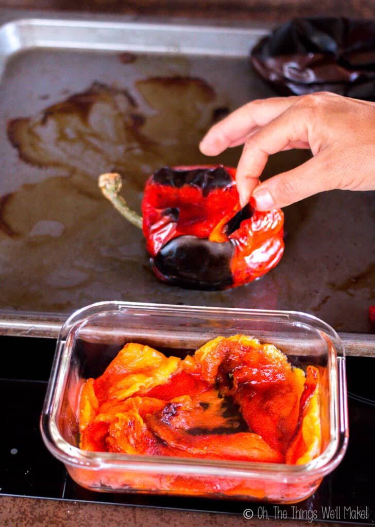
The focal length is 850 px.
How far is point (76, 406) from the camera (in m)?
0.534
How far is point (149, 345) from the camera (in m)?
0.568
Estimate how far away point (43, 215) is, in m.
0.687
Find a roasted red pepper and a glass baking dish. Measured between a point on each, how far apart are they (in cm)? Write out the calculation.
Roasted red pepper: pixel (205, 228), depth ≈ 62.7 cm
Glass baking dish: pixel (182, 339), depth ≈ 56.5 cm
Gap in the image plane ≈ 7.8 cm
Depth gap = 62.7 - 56.5 = 6.2 cm
Distance = sqrt(gap in the image plane^2 + depth gap^2) = sqrt(7.8^2 + 6.2^2) = 10.0 cm
